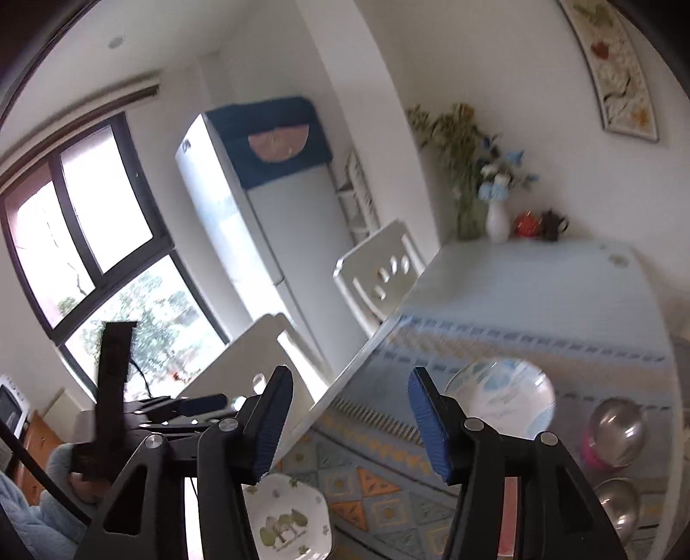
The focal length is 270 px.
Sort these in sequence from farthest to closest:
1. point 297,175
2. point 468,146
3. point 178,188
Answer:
point 178,188 → point 297,175 → point 468,146

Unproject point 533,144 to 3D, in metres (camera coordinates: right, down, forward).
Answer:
(0.621, -0.536, 0.608)

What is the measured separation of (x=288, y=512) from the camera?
0.316 meters

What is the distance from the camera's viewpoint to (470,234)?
921 mm

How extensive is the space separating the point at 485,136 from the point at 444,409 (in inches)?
38.11

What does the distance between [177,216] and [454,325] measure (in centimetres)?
151.0

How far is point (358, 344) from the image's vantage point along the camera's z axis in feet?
5.078

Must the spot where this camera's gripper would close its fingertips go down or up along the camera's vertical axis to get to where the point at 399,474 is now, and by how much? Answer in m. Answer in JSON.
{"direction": "down", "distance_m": 0.226}

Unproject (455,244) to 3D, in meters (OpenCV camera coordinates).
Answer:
(0.402, -0.224, 0.926)

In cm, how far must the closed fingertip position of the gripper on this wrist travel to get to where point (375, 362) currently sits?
45.4

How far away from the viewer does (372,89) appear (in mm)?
677

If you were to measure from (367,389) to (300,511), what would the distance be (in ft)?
0.896

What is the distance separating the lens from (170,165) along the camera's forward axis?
1125mm

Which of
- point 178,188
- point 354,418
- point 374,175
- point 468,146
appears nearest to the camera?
point 354,418

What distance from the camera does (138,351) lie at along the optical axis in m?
1.267

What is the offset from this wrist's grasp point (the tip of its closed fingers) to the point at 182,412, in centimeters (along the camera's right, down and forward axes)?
(-16.2, 6.9, 7.6)

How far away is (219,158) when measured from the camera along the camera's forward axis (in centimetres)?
78.8

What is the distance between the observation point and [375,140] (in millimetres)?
809

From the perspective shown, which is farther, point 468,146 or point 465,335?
point 468,146

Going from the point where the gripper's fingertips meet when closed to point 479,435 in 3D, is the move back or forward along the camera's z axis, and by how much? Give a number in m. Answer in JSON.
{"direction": "back", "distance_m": 0.060}

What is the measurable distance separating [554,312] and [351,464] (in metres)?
0.547

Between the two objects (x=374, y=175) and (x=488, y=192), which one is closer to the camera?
(x=488, y=192)

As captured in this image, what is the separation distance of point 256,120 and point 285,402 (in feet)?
3.692

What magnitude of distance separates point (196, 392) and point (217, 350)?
4.609 ft

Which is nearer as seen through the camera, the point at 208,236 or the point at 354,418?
the point at 354,418

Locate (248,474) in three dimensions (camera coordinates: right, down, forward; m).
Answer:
(-0.029, 0.050, 0.062)

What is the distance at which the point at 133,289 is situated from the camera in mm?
1185
